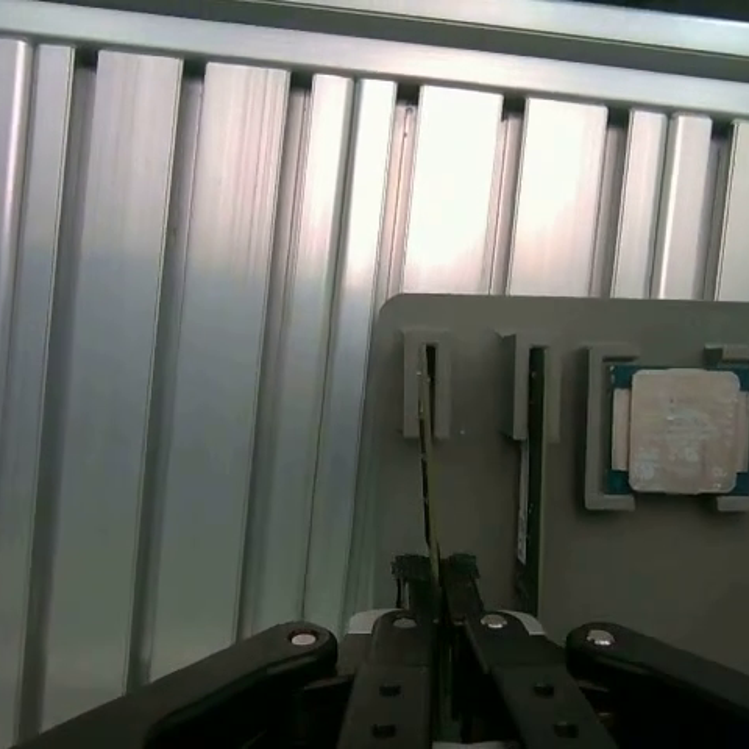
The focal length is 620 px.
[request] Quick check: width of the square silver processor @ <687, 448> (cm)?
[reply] I'd estimate 4.3 cm.
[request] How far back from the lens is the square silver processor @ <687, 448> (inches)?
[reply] Approximately 8.2 in.
